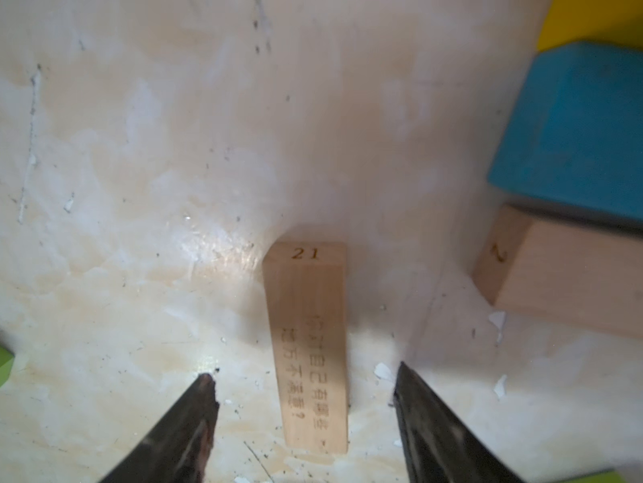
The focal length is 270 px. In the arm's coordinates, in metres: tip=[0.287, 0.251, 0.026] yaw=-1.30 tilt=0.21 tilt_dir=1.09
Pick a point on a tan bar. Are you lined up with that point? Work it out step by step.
Tan bar: pixel (312, 347)
Where the gripper would land: (309, 388)
Error right in the picture ≈ 0.002 m
Error up in the picture ≈ 0.017 m
Picture right, in the arm's axes = (cos(yaw), sin(yaw)) = (cos(-1.30), sin(-1.30)) = (0.267, -0.964)
Picture up, in the arm's axes = (-sin(yaw), cos(yaw)) = (0.964, 0.267)
Move = error right × picture right + error up × picture up = 0.002 × (0.267, -0.964) + 0.017 × (0.964, 0.267) = (0.017, 0.003) m
Goal = tip + move = (0.287, 0.251) + (0.017, 0.003) = (0.304, 0.254) m
Length of the move = √(0.017² + 0.003²) = 0.017 m
Lined up (within 0.02 m)? 0.017 < 0.02, so yes
